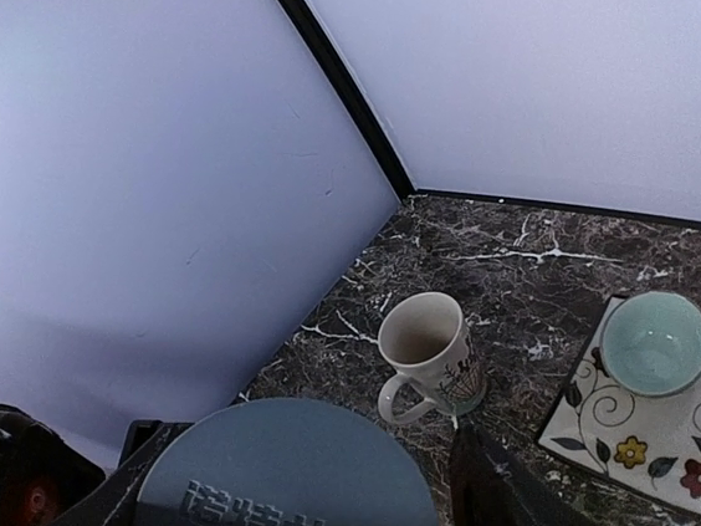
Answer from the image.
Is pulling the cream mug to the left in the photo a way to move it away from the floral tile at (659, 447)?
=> Yes.
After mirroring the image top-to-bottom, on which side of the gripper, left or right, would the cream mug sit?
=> Right.
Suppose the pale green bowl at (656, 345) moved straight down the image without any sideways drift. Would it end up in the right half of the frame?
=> Yes.
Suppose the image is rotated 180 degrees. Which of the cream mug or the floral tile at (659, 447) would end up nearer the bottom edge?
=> The cream mug.
